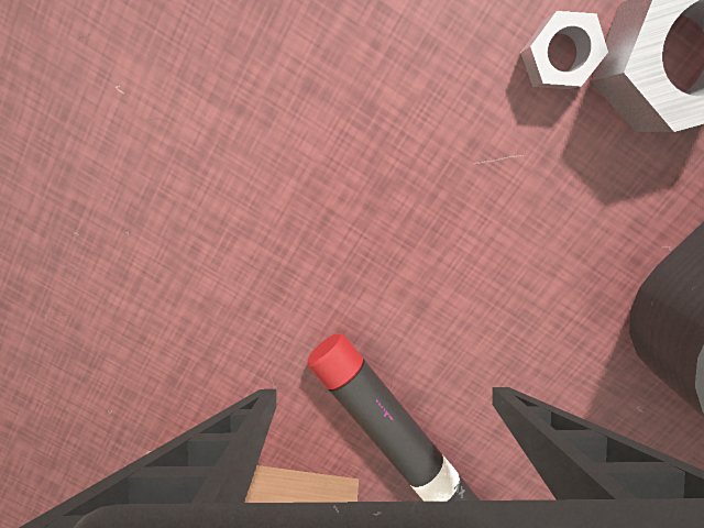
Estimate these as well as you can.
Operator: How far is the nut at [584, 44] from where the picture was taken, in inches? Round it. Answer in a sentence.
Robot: The nut at [584, 44] has a depth from the camera of 5 in.
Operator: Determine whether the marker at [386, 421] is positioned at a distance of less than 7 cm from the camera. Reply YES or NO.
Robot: NO
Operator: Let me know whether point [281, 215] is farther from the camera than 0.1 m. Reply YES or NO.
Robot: YES
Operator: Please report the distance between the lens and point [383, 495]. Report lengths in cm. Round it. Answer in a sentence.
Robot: The camera sees point [383, 495] at a depth of 19 cm.
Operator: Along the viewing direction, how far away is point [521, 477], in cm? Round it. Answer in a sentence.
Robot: The distance between the lens and point [521, 477] is 18 cm.
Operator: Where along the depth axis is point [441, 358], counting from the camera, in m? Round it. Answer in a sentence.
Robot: Point [441, 358] has a depth from the camera of 0.17 m.
